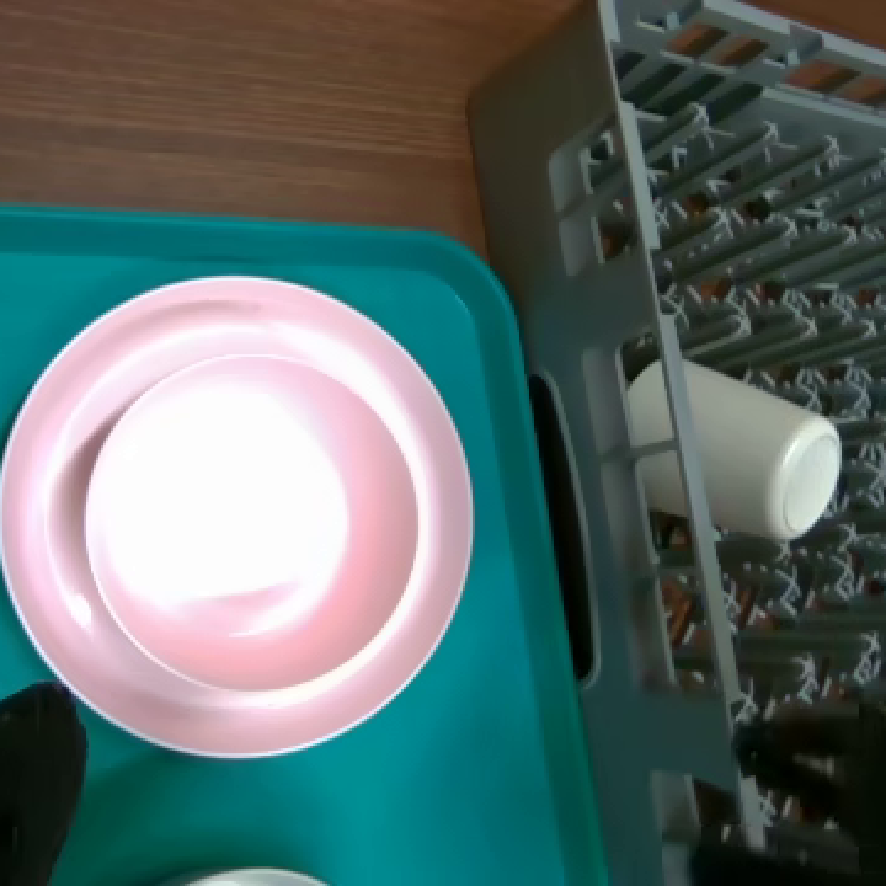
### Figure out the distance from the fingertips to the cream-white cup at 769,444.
approximately 10.8 inches

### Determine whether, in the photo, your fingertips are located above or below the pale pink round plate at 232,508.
below

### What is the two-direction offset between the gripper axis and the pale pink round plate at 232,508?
3.7 inches to the left; 3.5 inches down

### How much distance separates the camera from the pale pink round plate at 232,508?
approximately 12.5 inches

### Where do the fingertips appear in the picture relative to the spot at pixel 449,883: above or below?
above

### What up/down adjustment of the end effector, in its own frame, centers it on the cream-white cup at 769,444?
3.0 inches down

